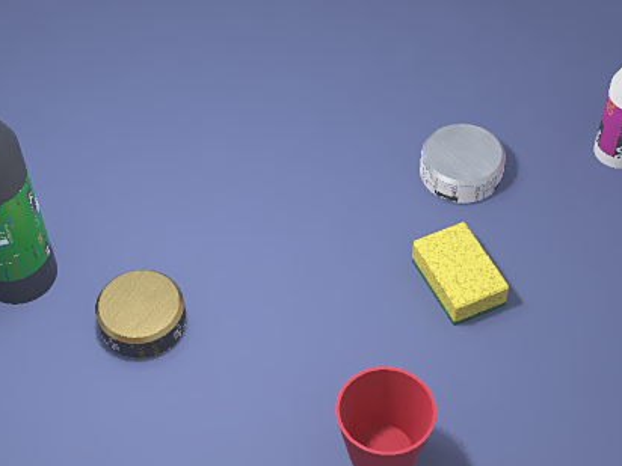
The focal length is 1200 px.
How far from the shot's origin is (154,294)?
3.717ft

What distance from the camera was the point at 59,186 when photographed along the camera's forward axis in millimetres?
1263

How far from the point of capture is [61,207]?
124.5 centimetres

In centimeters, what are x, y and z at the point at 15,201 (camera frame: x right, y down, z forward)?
(-26.5, -2.9, 106.5)

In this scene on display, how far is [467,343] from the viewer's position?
1.137m

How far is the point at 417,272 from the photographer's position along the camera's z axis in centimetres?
118.8

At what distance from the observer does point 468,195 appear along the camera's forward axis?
1.224 metres

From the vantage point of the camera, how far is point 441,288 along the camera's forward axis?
3.750 feet

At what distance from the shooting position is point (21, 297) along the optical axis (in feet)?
3.817

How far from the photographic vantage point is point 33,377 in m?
1.119
